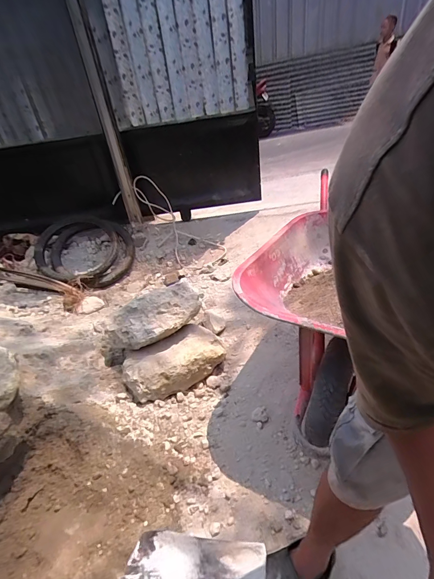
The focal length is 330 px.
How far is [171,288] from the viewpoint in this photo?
133.4 cm

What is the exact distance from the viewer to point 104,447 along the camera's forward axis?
41.28 inches

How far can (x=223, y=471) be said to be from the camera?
105.4 centimetres

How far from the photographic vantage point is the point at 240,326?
1.57m

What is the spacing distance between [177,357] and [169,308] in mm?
193

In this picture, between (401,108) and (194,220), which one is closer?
(401,108)

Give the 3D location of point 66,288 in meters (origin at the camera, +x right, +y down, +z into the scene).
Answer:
(-0.902, -0.007, 1.971)

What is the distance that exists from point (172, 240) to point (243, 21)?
51.08 inches

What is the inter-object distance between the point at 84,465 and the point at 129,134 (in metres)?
1.83

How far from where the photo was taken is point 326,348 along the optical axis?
0.99m

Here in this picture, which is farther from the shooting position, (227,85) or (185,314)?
(227,85)

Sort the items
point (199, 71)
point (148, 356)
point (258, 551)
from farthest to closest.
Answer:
point (199, 71), point (148, 356), point (258, 551)

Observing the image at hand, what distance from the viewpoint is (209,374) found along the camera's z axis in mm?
1327

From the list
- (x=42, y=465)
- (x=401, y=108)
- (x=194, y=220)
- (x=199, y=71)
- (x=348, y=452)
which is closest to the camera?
(x=401, y=108)

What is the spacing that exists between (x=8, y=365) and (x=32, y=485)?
0.37 m

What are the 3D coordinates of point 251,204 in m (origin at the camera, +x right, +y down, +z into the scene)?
(0.250, -0.623, 2.419)

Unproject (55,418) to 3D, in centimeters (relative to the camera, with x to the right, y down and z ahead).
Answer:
(-53.2, 42.5, 108.5)

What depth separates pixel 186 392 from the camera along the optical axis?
1287 millimetres

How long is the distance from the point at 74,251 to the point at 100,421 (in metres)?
1.44

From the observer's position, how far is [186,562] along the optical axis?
66.3cm

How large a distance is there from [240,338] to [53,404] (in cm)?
78.4

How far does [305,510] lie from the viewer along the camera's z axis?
931mm
